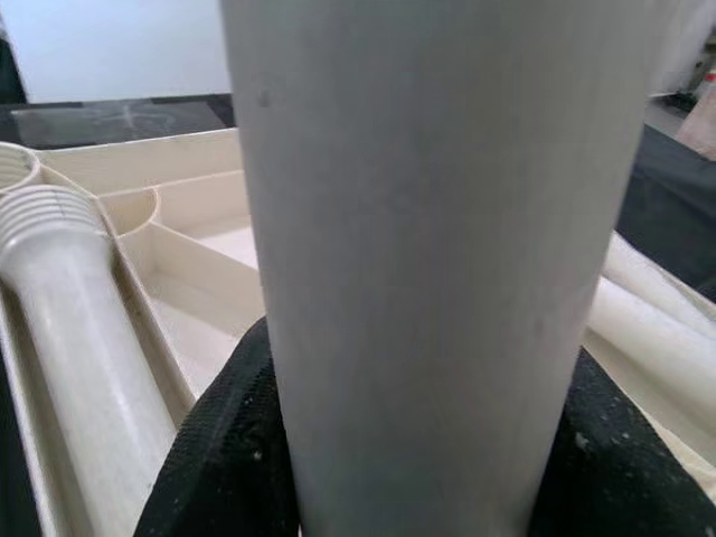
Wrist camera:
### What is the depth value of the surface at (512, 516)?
The depth is 5.9 centimetres.

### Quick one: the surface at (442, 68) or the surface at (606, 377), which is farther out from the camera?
The surface at (606, 377), by depth.

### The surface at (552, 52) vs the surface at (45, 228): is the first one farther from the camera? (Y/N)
N.

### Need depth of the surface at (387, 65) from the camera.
4.2 centimetres from the camera.

